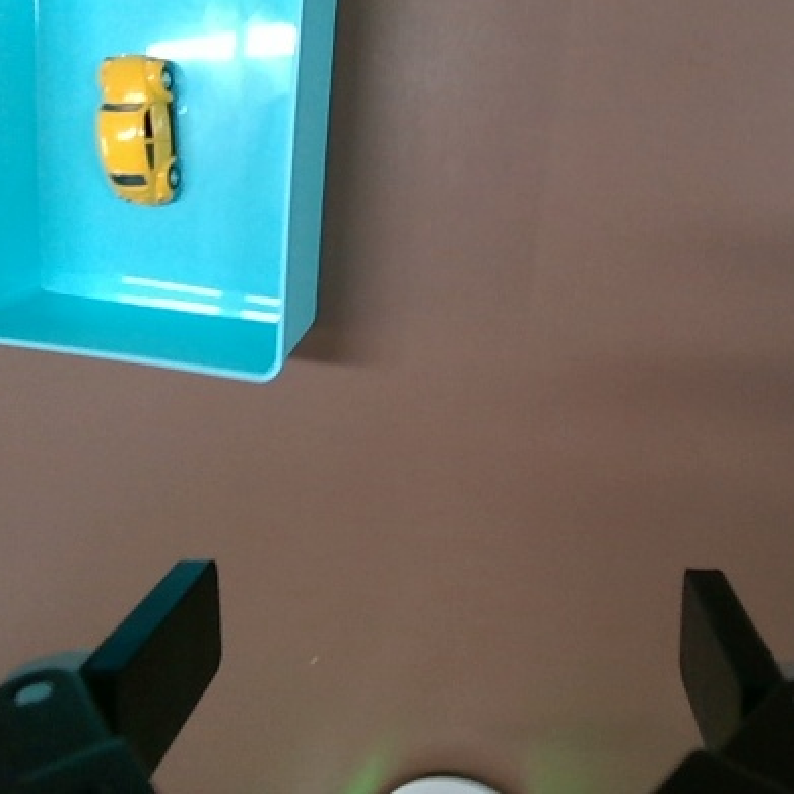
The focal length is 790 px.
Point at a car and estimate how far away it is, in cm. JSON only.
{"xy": [137, 112], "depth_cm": 54.7}
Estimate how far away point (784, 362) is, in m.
0.585
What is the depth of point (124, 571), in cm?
66.8
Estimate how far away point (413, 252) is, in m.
0.587
